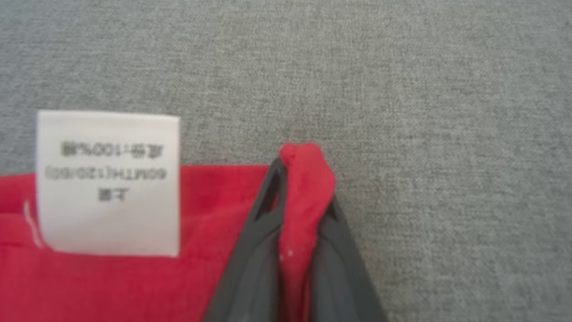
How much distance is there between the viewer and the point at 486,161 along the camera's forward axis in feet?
0.308

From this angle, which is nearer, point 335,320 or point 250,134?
point 335,320

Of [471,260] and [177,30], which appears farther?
[177,30]

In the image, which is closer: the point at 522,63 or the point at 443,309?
the point at 443,309

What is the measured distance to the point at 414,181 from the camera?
0.304 ft

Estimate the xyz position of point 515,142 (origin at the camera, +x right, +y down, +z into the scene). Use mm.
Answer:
(66, -5, 96)

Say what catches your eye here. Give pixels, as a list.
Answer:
- white label (107,181)

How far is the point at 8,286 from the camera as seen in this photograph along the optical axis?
8.6 centimetres

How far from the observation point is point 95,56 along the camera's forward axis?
5.00 inches

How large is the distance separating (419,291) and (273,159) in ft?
0.162

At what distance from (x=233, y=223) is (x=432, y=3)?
0.371 ft

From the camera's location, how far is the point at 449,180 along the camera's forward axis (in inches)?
3.61

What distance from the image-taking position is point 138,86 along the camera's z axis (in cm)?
11.8

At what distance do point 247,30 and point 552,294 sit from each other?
121 mm

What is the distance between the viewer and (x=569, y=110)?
3.96 inches

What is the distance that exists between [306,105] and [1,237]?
0.089 metres

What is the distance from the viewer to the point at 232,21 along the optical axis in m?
0.134

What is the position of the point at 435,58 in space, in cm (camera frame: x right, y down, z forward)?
(5.1, -3.5, 11.6)
